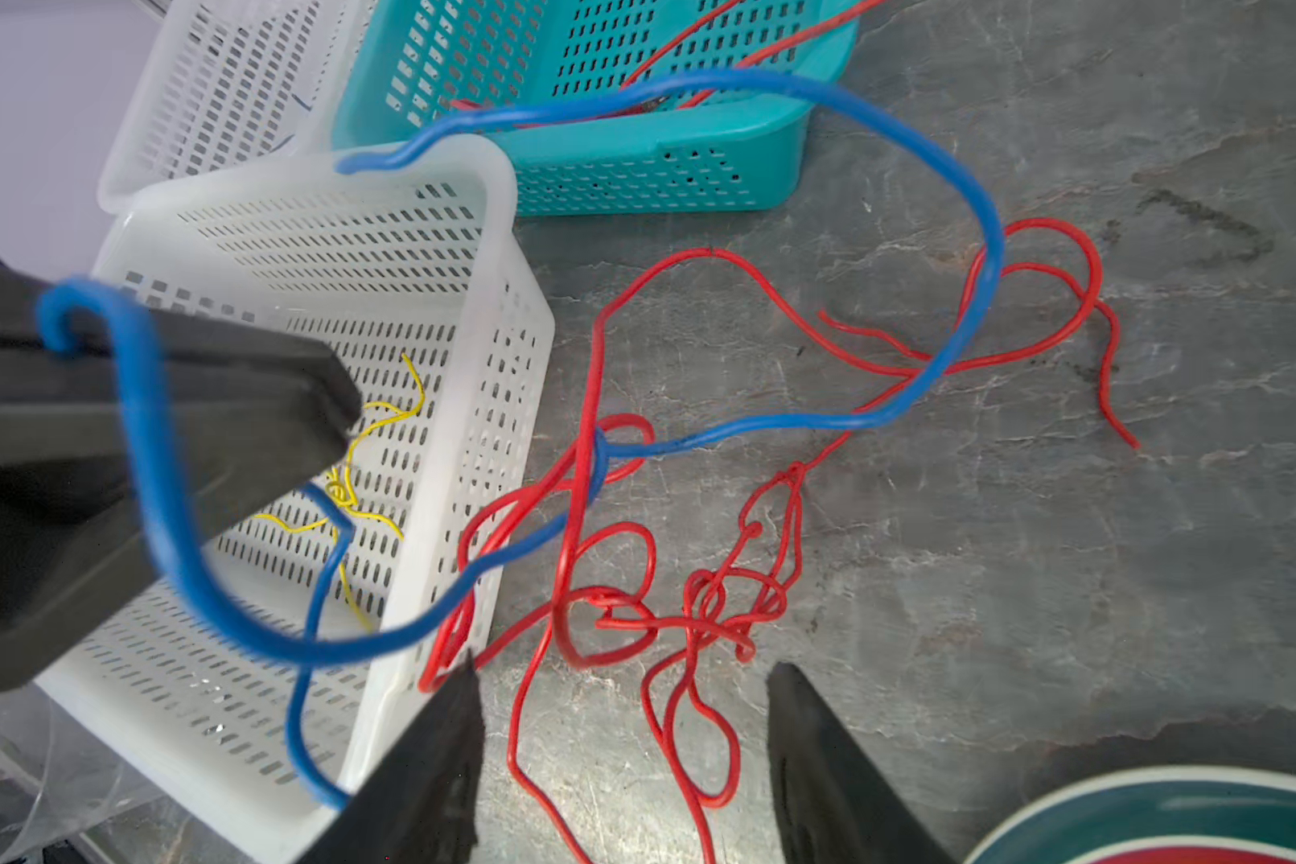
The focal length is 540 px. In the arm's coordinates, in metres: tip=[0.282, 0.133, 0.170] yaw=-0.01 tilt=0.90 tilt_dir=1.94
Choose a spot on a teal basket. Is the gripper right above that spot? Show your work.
Teal basket: pixel (526, 13)
Spot straight below the gripper: (775, 635)
Error right in the image ≈ -0.129 m
Error up in the image ≈ 0.373 m
Image right, in the arm's axes = (cos(yaw), sin(yaw)) = (cos(-0.01), sin(-0.01)) = (1.000, -0.010)
Image up, in the arm's axes = (-sin(yaw), cos(yaw)) = (0.010, 1.000)
Move = error right · image right + error up · image up = -0.129 · (1.000, -0.010) + 0.373 · (0.010, 1.000) = (-0.125, 0.374) m
Goal = tip + move = (0.282, 0.133) + (-0.125, 0.374) = (0.157, 0.507) m
Length of the move = √((-0.125)² + 0.374²) = 0.394 m
Lined up (within 0.02 m)? 0.394 ≥ 0.02, so no
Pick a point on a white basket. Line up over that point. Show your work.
White basket: pixel (381, 265)
Spot straight below the gripper: (775, 635)
Error right in the image ≈ -0.212 m
Error up in the image ≈ 0.196 m
Image right, in the arm's axes = (cos(yaw), sin(yaw)) = (cos(-0.01), sin(-0.01)) = (1.000, -0.010)
Image up, in the arm's axes = (-sin(yaw), cos(yaw)) = (0.010, 1.000)
Move = error right · image right + error up · image up = -0.212 · (1.000, -0.010) + 0.196 · (0.010, 1.000) = (-0.210, 0.198) m
Goal = tip + move = (0.282, 0.133) + (-0.210, 0.198) = (0.072, 0.331) m
Length of the move = √((-0.210)² + 0.198²) = 0.289 m
Lined up to begin with (within 0.02 m)? 0.289 ≥ 0.02, so no
